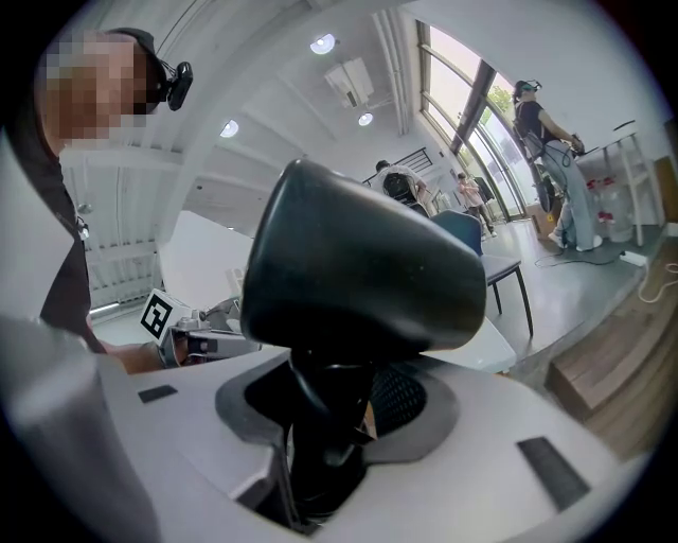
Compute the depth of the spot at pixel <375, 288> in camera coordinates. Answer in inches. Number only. 2.9
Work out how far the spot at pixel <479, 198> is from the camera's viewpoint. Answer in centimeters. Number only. 247.8
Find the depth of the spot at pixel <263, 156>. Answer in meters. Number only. 4.967
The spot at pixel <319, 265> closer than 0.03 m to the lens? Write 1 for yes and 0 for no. 0
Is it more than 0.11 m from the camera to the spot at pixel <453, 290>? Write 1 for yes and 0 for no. 0
